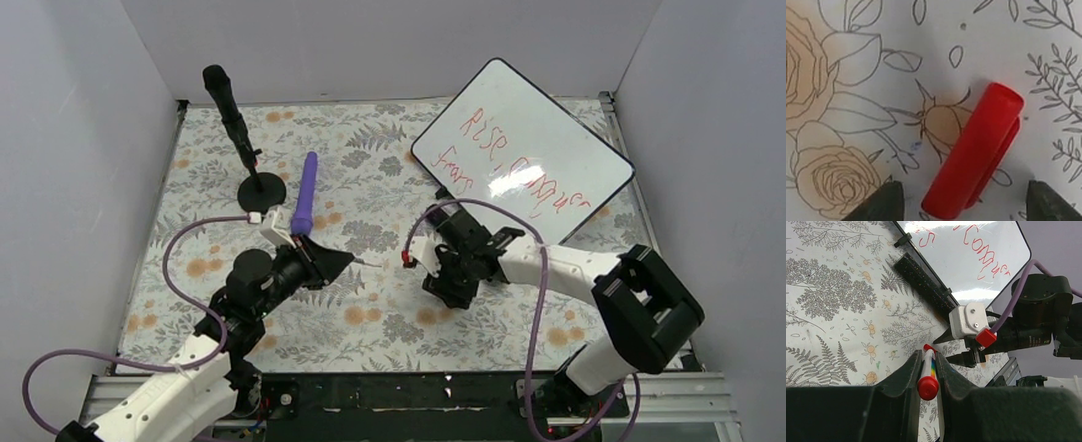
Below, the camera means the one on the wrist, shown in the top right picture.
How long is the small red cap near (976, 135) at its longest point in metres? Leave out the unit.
0.043
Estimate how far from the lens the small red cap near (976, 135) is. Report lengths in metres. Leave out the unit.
0.134
